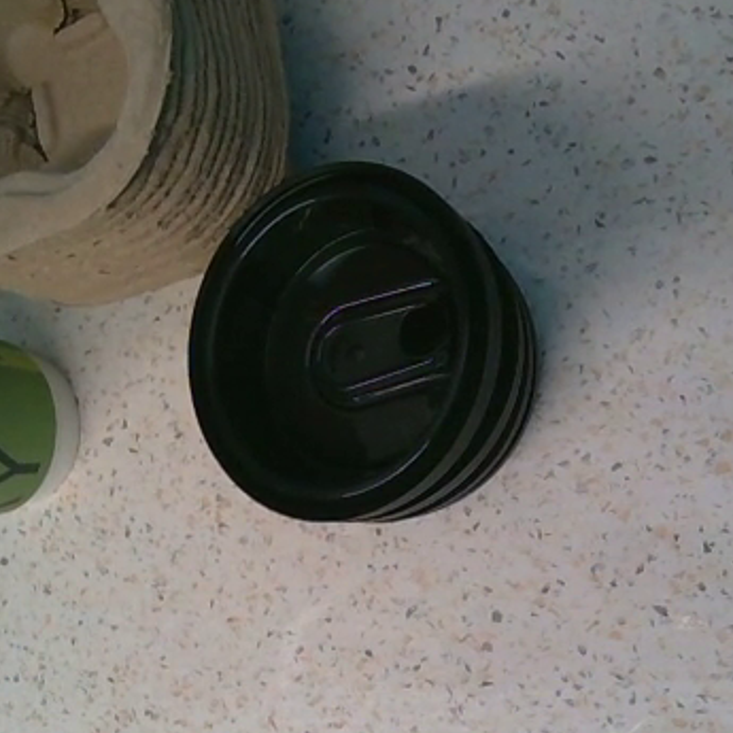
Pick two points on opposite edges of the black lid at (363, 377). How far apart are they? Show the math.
Actual span ≈ 8.7 cm
Edges: (363, 164), (363, 519)
Span in pixels = 519 - 164 = 355 px
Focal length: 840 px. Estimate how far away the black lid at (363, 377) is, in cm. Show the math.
Depth = focal length * actual span / span in pixels = 840 * 8.7 / 355 = 20.6 cm
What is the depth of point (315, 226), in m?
0.213
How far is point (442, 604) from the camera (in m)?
0.265
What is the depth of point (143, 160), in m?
0.184
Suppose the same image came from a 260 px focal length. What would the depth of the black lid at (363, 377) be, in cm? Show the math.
Depth = focal length * actual span / span in pixels = 260 * 8.7 / 355 = 6.4 cm
